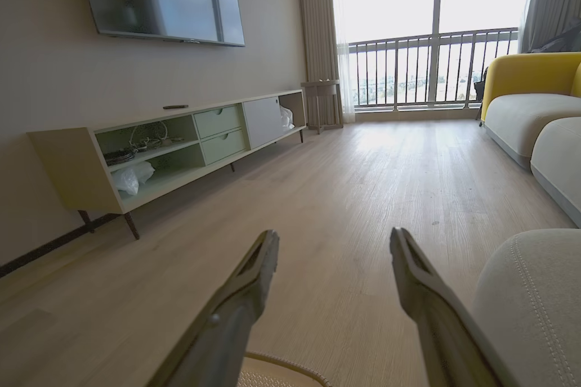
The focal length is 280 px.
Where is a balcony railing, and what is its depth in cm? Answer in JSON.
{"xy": [413, 70], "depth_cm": 347.1}
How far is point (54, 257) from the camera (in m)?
1.192
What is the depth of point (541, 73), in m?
2.194
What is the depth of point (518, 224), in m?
1.098
